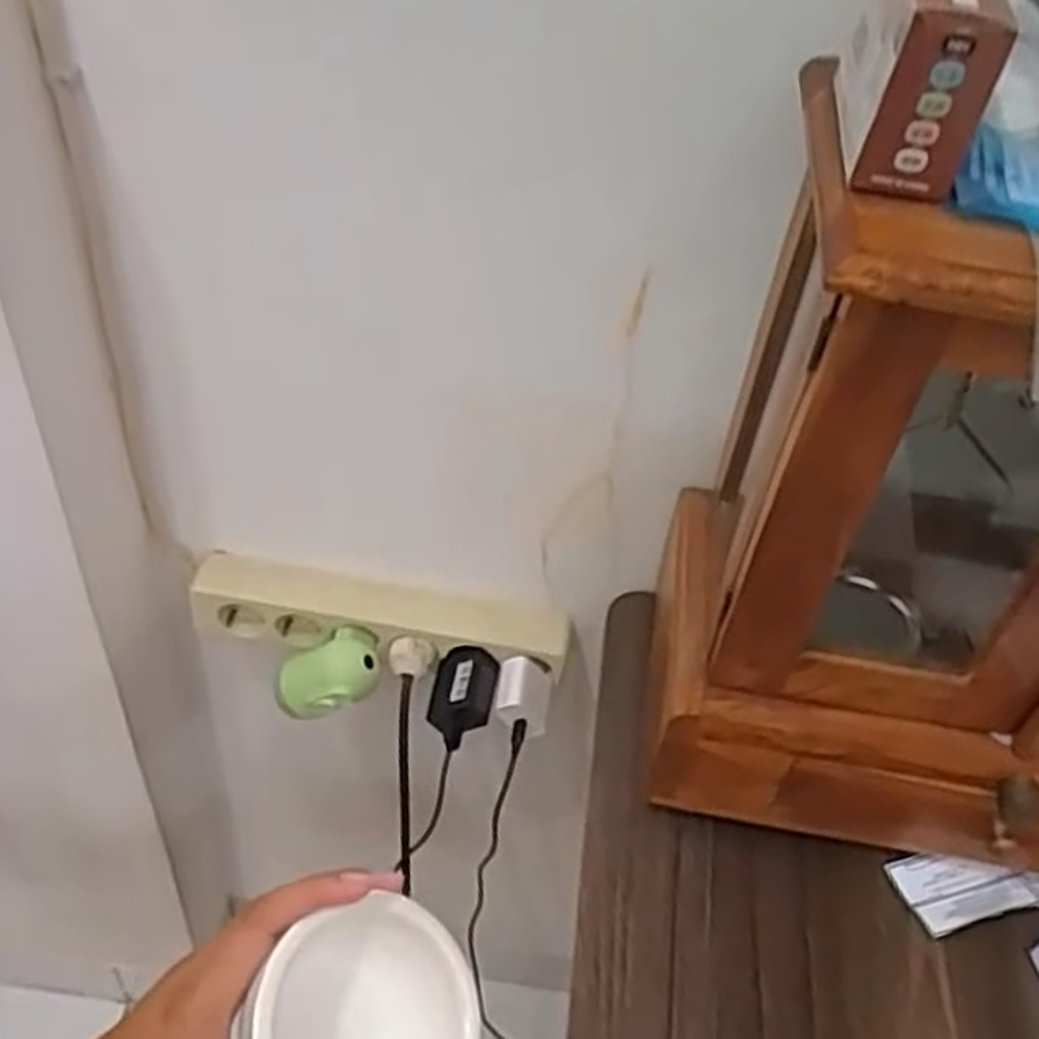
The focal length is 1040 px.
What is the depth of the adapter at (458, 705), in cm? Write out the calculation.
Endpoints: (474, 646), (449, 751)
Physical span ≈ 8.0 cm
Apparent span = √((474 - 449)² + (751 - 646)²) = 108 px
Distance from the camera = focal length × physical span / apparent span = 1040 × 8.0 / 108 = 77.0 cm
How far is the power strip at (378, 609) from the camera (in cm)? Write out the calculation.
Endpoints: (189, 587), (567, 651)
Physical span ≈ 29.7 cm
Apparent span = √((567 - 189)² + (651 - 587)²) = 383 px
Distance from the camera = focal length × physical span / apparent span = 1040 × 29.7 / 383 = 80.6 cm
